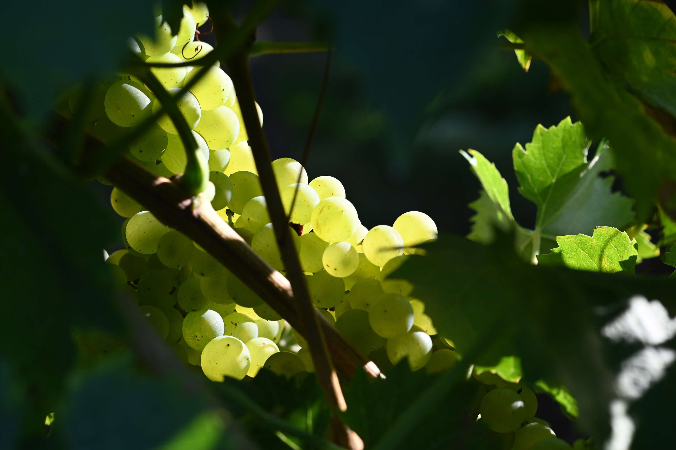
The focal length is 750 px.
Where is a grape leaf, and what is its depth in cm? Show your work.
Pixel: (595, 252)
Edges: (537, 255), (637, 250)
Size in the image = sqrt((637 - 537)^2 + (255 - 250)^2) = 100 px
Physical size: about 3.0 cm
Distance = focal length * physical size / size in the image = 750 * 3.0 / 100 = 22.5 cm
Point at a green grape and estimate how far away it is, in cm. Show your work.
Pixel: (226, 358)
Edges: (201, 361), (250, 355)
Size in the image = sqrt((250 - 201)^2 + (361 - 355)^2) = 49 px
Physical size: about 1.4 cm
Distance = focal length * physical size / size in the image = 750 * 1.4 / 49 = 21.4 cm
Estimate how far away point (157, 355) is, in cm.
13.4
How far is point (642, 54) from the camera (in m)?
0.207
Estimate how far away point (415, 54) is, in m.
0.139
